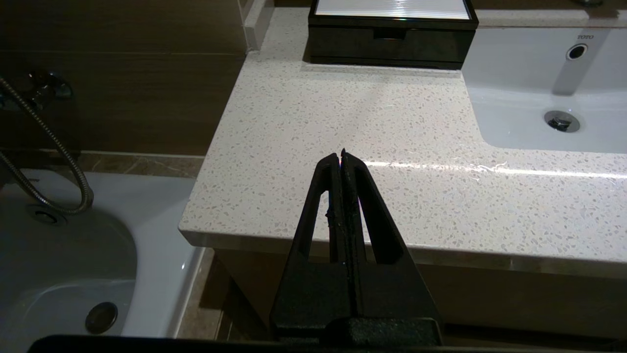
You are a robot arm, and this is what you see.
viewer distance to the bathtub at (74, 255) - 81.4 centimetres
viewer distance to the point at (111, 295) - 89.6 centimetres
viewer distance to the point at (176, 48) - 49.6 centimetres
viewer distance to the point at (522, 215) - 29.9 centimetres
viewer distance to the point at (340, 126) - 38.4 centimetres
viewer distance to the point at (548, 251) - 27.8 centimetres
